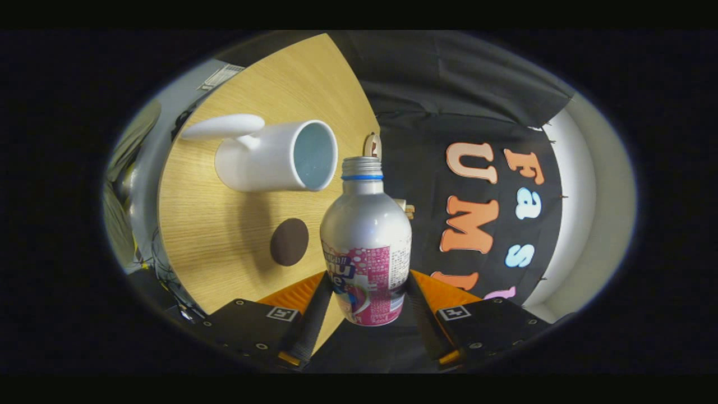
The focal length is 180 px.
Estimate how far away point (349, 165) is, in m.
0.118
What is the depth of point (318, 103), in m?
0.293
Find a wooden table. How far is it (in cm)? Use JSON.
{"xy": [224, 235], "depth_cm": 14.3}
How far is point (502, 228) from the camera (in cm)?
75.4
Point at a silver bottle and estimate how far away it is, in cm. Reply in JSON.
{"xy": [366, 235], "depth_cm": 10.7}
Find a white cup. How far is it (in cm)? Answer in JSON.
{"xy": [277, 154], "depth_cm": 12.3}
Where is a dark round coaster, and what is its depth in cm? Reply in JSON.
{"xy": [289, 241], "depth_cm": 26.8}
